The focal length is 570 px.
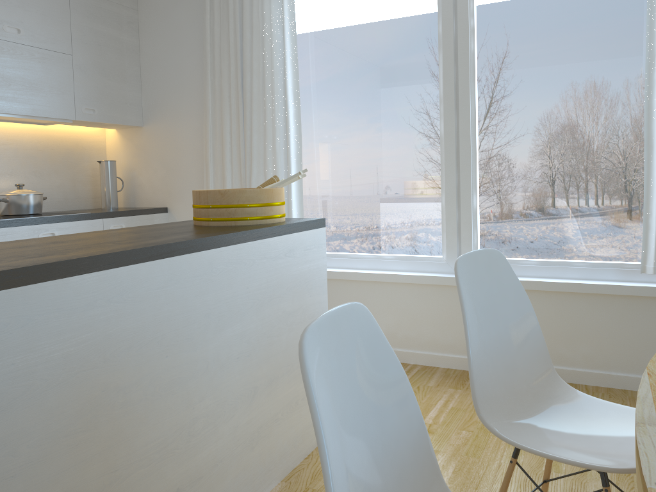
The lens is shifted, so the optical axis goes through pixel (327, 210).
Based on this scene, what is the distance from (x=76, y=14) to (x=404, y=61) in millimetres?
2148

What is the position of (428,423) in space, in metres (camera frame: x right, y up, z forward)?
(0.45, -0.96, 2.57)

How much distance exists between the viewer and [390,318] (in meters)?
3.44

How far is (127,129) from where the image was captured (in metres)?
4.29

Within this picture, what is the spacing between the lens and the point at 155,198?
4.21m

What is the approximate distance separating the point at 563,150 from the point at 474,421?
1493 mm

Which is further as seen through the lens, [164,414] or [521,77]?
[521,77]

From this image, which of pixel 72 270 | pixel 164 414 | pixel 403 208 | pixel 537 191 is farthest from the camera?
pixel 403 208

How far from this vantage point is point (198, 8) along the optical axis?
3934 millimetres

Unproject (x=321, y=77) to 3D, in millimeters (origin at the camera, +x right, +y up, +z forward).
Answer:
(-39, 853, 3654)

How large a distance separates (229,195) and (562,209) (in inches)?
74.1

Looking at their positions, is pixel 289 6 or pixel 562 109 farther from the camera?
pixel 289 6

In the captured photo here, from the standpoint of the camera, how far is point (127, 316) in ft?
4.71

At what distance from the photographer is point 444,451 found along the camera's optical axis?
2295 mm

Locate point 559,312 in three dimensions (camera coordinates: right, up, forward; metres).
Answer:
(1.23, -0.54, 3.02)

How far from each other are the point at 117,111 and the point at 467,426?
10.0ft

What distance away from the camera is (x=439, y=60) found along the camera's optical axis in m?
3.30

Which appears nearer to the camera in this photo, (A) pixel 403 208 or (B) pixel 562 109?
(B) pixel 562 109

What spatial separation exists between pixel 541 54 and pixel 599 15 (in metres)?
0.33

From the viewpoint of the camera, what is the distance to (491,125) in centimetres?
321

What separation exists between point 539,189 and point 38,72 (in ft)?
9.92

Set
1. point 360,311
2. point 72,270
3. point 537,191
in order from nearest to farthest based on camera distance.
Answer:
point 360,311 → point 72,270 → point 537,191

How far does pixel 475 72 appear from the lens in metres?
3.21
